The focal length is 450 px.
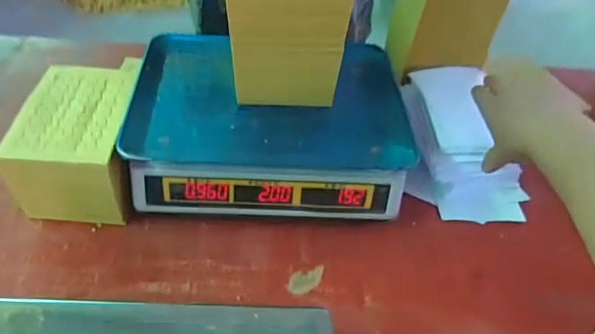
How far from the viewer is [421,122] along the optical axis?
60.3 centimetres

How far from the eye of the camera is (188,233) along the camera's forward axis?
1.725 feet

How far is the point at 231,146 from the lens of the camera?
0.506 meters

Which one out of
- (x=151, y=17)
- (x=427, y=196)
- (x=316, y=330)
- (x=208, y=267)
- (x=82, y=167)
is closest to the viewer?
(x=316, y=330)

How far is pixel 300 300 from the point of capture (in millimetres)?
488

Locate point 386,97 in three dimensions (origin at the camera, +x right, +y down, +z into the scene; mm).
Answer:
(111, -87, 566)

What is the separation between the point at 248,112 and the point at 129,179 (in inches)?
6.25

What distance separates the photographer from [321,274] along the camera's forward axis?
20.10 inches

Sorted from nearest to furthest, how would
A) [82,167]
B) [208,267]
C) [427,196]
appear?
[82,167] < [208,267] < [427,196]

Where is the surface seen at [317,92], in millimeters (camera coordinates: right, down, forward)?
(23, -88, 523)

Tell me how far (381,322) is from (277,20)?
1.077 ft

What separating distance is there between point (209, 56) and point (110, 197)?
0.238 meters

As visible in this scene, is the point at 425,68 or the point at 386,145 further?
the point at 425,68

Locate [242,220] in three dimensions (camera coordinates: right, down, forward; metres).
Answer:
(-0.069, 0.067, 0.549)

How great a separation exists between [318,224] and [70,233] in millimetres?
297

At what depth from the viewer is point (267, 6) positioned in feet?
1.361

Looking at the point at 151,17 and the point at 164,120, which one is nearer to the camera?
the point at 164,120

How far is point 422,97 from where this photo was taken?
62.1 centimetres

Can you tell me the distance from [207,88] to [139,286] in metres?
0.251

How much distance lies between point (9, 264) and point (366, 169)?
0.410 meters

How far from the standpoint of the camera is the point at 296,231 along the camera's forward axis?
0.543m

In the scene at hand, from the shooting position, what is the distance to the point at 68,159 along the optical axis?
0.446 metres

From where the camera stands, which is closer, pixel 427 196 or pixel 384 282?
pixel 384 282
